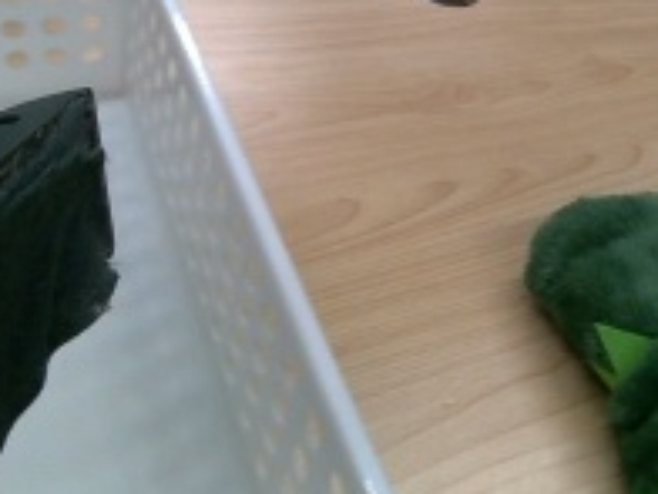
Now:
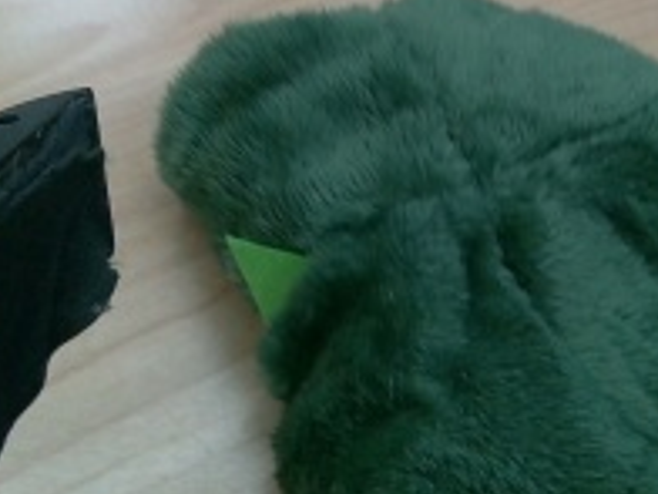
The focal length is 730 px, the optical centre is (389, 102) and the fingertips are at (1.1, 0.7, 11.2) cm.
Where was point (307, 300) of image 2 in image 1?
[656, 362]
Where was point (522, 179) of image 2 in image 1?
out of view
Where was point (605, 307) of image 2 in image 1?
out of view
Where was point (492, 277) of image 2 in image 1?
out of view
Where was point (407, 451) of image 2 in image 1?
out of view
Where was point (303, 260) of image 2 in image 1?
[654, 340]
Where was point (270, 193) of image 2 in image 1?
[626, 300]
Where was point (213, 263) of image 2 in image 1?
[557, 342]
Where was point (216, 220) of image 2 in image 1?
[586, 314]
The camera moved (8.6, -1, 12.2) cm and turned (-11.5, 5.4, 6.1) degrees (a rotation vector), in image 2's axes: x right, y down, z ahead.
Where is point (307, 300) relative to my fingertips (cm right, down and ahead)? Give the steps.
Match in image 1: (656, 362)
Lens distortion: small
Without the rotation = (656, 362) rotated by (11.5, -5.4, -6.1) degrees = (587, 177)
Shift in x = 587 - 307 = 280 px
Pixels from centre = 587 - 389 = 198 px
Depth = (focal length * move right - pixels from centre * move ahead) / shift = (730 * 8.6 - 198 * 12.2) / 280 = (6278 - 2415.6) / 280 = 3862.4 / 280 = 13.8 cm
Right of the camera = (x - centre x) * depth / focal length = (307 - 389) * 13.8 / 730 = -1.6 cm
Down from the camera = (y - centre y) * depth / focal length = (300 - 102) * 13.8 / 730 = 3.7 cm
Offset = (right, down, depth) - fingertips = (-1.6, 3.7, 13.8) - (1.1, 0.7, 11.2) = (-2.7, 3.0, 2.6) cm
Between the fingers? no
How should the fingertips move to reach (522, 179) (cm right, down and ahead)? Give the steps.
Match in image 1: out of view, so can't triangulate
Estimated depth ≈ 14.5 cm
Right of the camera = (x - centre x) * depth / focal length = (522 - 389) * 14.5 / 730 = 2.6 cm
Down from the camera = (y - centre y) * depth / focal length = (179 - 102) * 14.5 / 730 = 1.5 cm
Offset = (right, down, depth) - fingertips = (2.6, 1.5, 14.5) - (1.1, 0.7, 11.2) = (1.5, 0.8, 3.3) cm
Between the fingers? no
